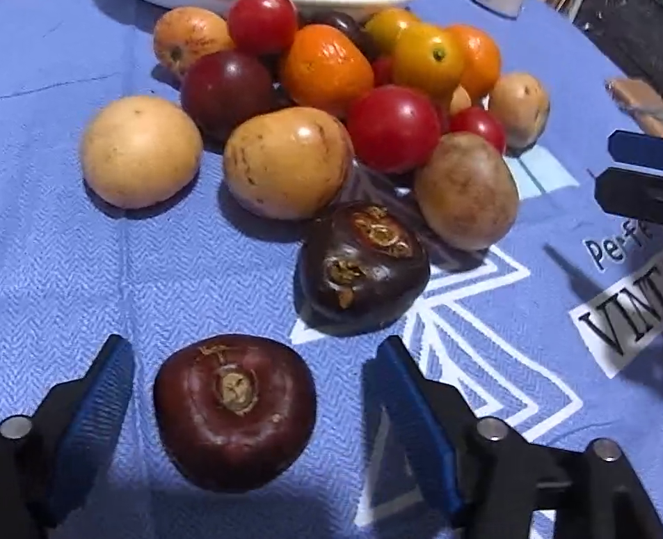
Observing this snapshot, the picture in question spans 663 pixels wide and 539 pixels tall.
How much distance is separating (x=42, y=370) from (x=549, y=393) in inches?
6.70

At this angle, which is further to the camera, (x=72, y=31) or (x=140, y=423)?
(x=72, y=31)

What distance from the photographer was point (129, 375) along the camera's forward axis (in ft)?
0.340

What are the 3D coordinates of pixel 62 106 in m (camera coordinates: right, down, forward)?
(-0.126, -0.077, 0.164)

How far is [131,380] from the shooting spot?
10.7cm

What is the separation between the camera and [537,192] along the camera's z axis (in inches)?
8.19

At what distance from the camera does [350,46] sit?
171 millimetres

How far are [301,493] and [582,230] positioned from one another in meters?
0.187

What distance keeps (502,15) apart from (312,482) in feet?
1.524

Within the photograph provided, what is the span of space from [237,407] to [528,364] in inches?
4.24

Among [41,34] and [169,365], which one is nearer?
[169,365]

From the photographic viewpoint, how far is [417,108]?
5.50 inches

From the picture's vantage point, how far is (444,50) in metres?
0.167

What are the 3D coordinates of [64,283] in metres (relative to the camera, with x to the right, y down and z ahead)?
(-0.087, 0.006, 0.121)

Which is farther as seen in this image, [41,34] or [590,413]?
[41,34]

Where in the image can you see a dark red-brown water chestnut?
(237, 411)

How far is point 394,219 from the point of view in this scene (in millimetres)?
144

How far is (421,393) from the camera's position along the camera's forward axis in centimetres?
9.2
